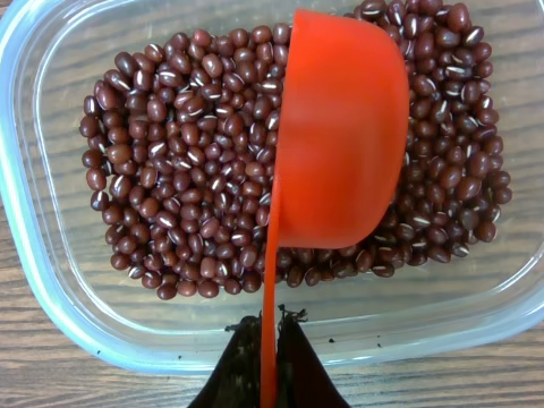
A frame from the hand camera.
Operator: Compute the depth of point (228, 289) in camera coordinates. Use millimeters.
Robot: 132
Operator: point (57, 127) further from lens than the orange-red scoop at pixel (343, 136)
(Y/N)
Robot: Y
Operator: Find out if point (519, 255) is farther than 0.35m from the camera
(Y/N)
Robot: N
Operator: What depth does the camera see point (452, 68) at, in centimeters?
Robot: 11.5
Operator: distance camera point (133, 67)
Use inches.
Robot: 4.9
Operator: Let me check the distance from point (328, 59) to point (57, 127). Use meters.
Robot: 0.142
